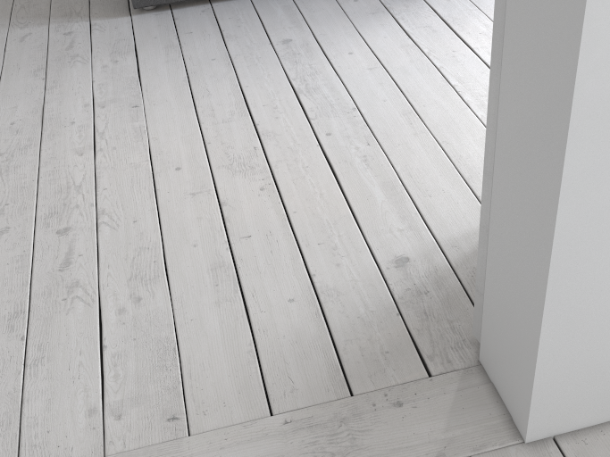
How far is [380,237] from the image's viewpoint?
210 cm

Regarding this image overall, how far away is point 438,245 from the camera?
206cm

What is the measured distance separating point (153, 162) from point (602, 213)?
156 centimetres

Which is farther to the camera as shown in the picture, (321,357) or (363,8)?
(363,8)

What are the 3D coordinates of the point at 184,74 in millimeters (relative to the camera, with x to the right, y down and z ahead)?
(-449, -573, 2927)

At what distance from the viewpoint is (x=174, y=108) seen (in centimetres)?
273

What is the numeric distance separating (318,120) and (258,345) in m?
0.99

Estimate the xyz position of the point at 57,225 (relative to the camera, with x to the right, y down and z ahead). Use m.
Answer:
(-0.70, -0.01, 2.25)

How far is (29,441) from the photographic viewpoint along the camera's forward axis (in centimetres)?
168

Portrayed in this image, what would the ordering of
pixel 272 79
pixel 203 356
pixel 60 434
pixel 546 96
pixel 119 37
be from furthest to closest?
pixel 119 37, pixel 272 79, pixel 203 356, pixel 60 434, pixel 546 96

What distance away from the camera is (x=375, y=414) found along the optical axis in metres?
1.65

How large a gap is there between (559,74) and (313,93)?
1679 mm

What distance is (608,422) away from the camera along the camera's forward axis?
160 centimetres

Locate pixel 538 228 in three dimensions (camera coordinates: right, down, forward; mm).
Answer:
(385, 1, 1298)

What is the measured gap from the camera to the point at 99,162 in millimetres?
2493

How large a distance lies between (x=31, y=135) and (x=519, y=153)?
187 centimetres

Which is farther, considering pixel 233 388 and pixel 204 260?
pixel 204 260

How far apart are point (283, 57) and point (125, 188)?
36.4 inches

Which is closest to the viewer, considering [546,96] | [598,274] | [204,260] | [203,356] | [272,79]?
[546,96]

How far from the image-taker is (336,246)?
6.85ft

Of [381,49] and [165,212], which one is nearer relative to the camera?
[165,212]

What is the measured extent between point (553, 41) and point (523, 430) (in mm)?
810

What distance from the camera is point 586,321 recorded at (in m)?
1.40
